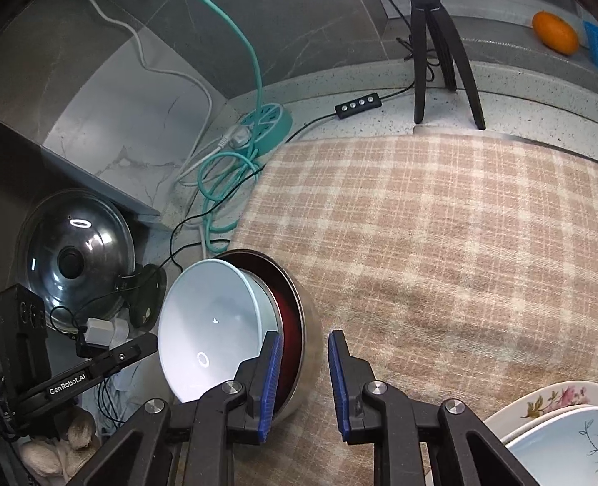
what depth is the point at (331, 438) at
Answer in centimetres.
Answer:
Maybe 17.0 centimetres.
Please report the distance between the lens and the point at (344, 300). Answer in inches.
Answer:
Close to 8.5 inches.
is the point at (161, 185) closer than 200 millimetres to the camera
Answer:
No
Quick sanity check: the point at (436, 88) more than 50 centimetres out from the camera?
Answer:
No
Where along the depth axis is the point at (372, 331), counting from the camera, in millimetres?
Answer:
Estimated at 193 millimetres.
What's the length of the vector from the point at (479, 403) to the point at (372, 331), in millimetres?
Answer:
Roughly 108 millimetres.
